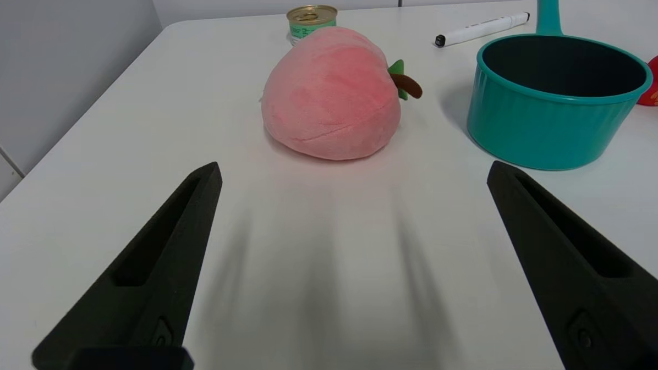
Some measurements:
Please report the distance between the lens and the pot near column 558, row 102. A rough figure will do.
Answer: The z-distance from the camera to the pot near column 558, row 102 is 0.22 meters.
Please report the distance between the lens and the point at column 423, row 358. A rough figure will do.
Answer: The z-distance from the camera to the point at column 423, row 358 is 0.17 meters.
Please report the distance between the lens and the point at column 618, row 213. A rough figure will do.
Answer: The z-distance from the camera to the point at column 618, row 213 is 0.23 meters.
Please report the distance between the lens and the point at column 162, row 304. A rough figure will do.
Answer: The z-distance from the camera to the point at column 162, row 304 is 0.07 meters.
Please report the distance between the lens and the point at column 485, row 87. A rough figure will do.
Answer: The z-distance from the camera to the point at column 485, row 87 is 0.26 meters.
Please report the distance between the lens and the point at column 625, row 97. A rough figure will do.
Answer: The z-distance from the camera to the point at column 625, row 97 is 0.22 meters.
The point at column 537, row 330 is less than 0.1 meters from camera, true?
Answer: no
